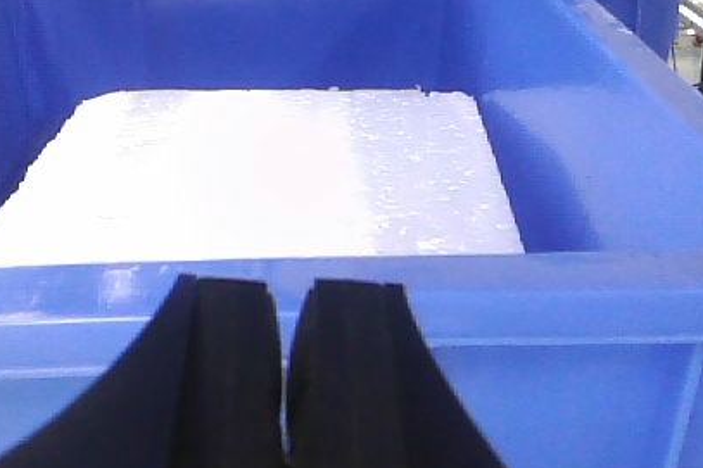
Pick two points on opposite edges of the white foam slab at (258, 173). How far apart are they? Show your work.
Actual span ≈ 24.2 cm
Endpoints: (22, 180), (497, 167)
Span in pixels = √((497 − 22)² + (180 − 167)²) = 475 px
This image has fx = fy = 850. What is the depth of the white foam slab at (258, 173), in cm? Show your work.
Depth = focal length × actual span ÷ span in pixels = 850 × 24.2 ÷ 475 = 43.3 cm
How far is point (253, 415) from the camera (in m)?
0.089
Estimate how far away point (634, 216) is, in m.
0.296
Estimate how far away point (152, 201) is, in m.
0.414
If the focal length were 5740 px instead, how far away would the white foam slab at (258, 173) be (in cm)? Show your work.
Depth = focal length × actual span ÷ span in pixels = 5740 × 24.2 ÷ 475 = 292.4 cm
